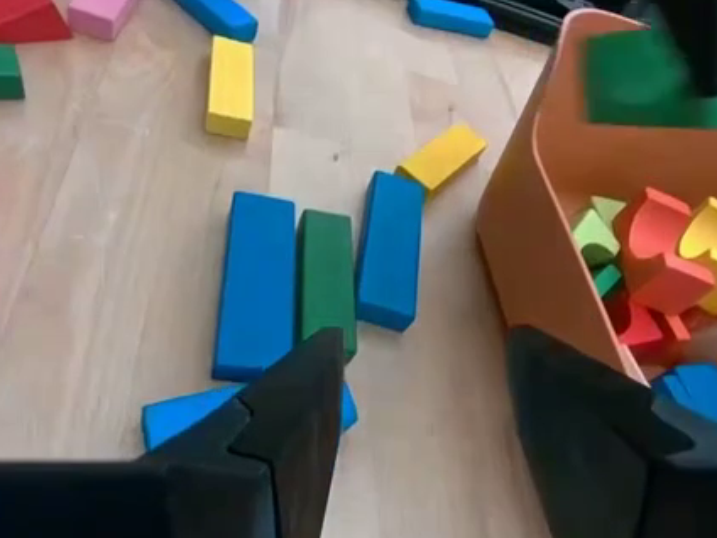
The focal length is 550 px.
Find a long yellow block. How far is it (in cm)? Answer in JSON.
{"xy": [229, 115], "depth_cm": 28.9}
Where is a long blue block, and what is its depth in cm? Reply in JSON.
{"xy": [437, 14], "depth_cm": 45.1}
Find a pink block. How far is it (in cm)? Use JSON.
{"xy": [105, 0], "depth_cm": 31.0}
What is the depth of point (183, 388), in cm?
20.9
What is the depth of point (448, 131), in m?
0.352
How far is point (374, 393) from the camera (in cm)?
23.6
